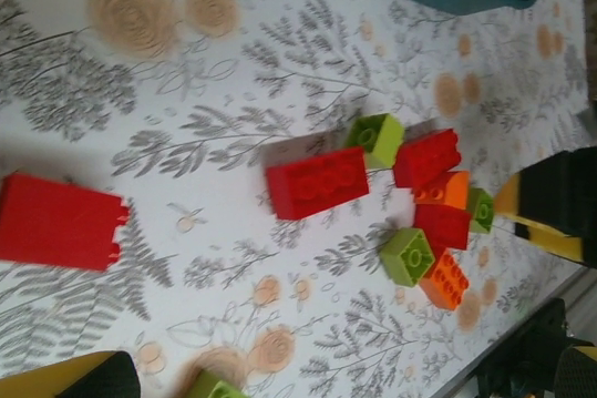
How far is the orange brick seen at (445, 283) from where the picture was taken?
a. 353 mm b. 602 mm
a
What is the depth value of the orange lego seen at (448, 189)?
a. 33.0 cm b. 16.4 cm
a
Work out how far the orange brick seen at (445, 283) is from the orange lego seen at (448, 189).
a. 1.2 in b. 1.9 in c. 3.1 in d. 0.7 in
c
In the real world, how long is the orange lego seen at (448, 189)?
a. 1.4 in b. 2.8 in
a
